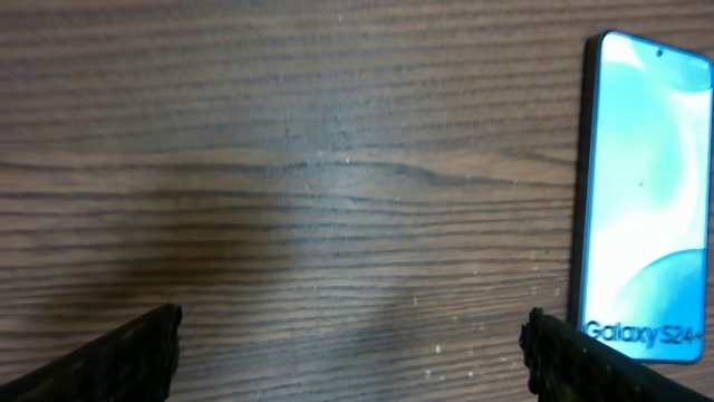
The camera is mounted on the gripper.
In this image, is the phone less than 40 cm from the tips of the fingers?
A) No
B) Yes
=> B
